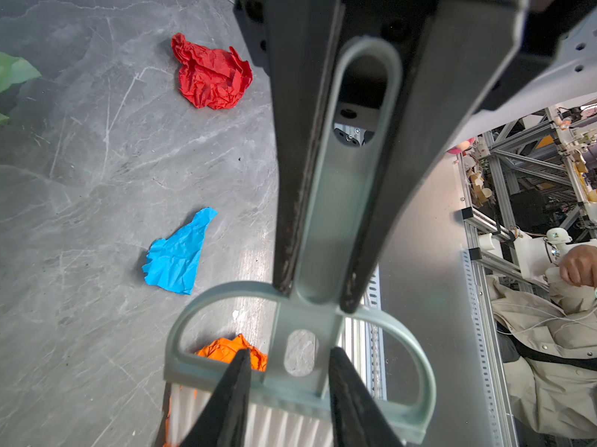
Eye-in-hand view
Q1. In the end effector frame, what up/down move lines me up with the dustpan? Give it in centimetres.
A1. 2.4 cm down

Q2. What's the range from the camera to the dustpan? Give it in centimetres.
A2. ~10.0 cm

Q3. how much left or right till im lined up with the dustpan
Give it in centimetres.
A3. 0.1 cm right

